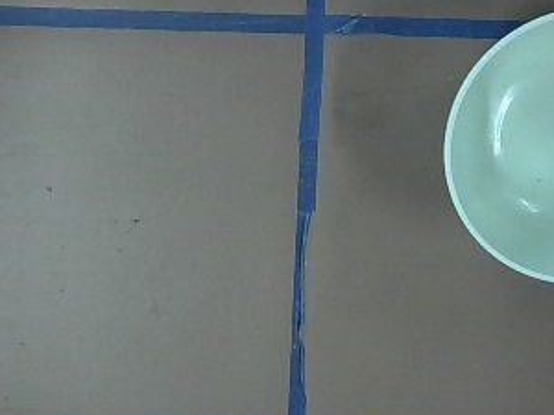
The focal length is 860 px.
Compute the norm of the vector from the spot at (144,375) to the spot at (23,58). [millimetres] ~189mm
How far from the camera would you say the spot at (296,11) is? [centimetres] ~44.7cm
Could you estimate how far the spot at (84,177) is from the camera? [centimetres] ~46.8cm
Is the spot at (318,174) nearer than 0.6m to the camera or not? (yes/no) yes
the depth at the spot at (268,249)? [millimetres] ~478mm
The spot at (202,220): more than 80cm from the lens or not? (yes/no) no
